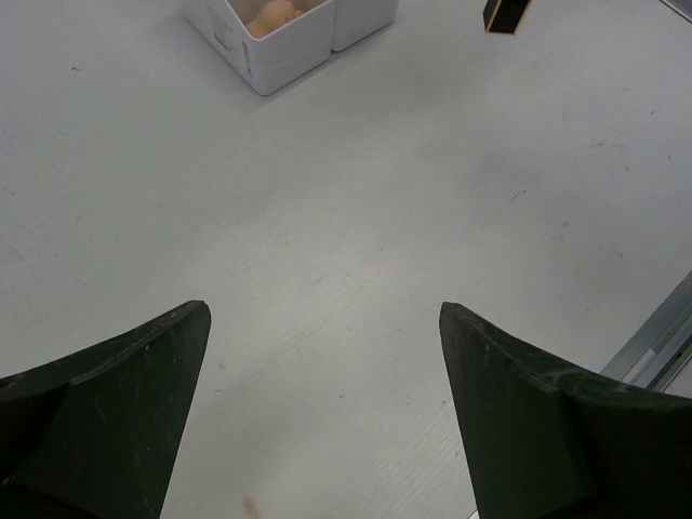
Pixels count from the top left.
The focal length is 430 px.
Based on this wrist cam shot, is the white box at (275, 60) left of where the TCP is now? (yes/no)
Yes.

By how much should the gripper move forward to bring its tips level with the white box at (275, 60)?
About 301 mm.

